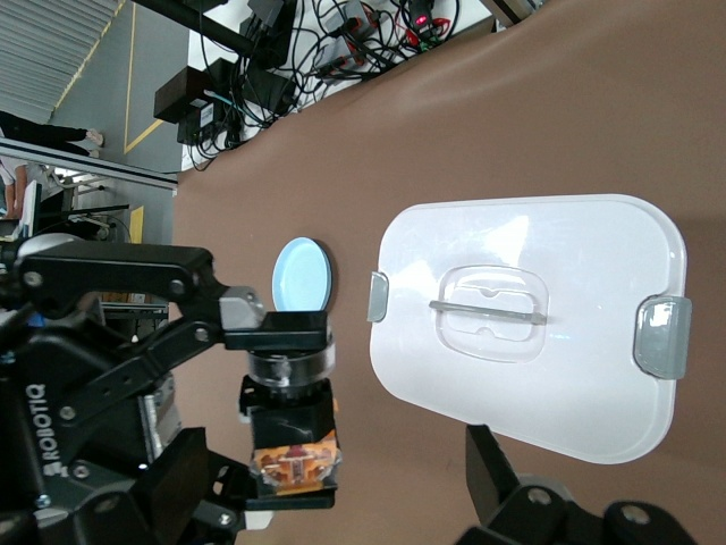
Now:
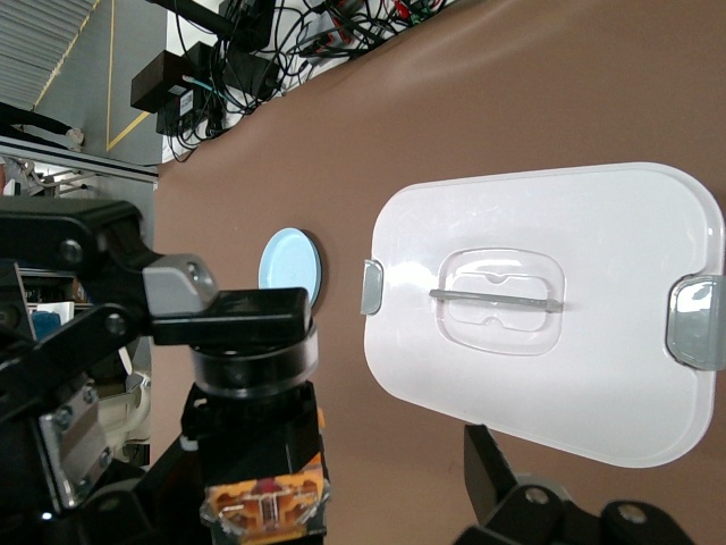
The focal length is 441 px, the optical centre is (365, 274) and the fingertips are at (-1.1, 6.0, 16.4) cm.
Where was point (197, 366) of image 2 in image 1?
[251, 364]
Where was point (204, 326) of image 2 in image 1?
[259, 337]
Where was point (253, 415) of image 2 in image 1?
[288, 400]
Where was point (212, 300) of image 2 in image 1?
[264, 319]
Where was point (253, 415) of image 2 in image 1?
[288, 400]
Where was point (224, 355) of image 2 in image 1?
[271, 358]
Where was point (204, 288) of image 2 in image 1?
[258, 311]
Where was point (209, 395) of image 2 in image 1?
[257, 384]
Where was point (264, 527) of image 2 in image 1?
[293, 481]
